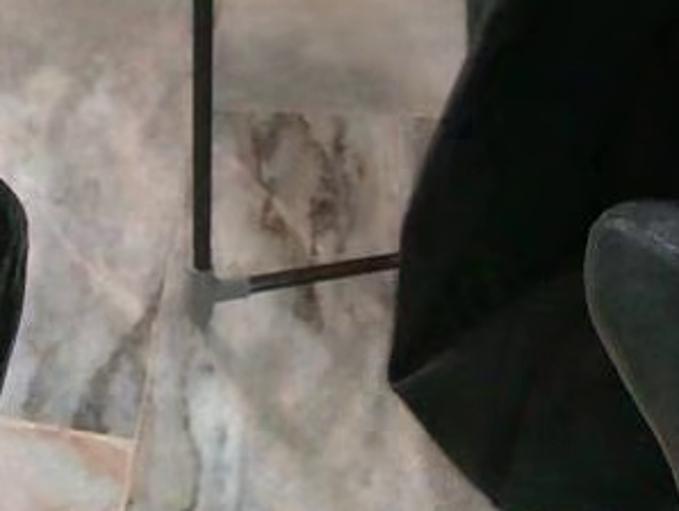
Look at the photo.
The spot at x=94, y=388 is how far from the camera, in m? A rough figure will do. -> Roughly 0.84 meters.
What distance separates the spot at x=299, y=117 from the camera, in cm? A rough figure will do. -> Roughly 109 centimeters.
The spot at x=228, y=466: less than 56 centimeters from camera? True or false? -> False.
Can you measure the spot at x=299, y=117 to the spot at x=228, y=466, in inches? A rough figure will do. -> Roughly 17 inches.
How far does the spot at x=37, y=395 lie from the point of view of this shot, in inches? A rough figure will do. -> Roughly 32 inches.
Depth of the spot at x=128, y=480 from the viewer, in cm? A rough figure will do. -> Roughly 80 centimeters.
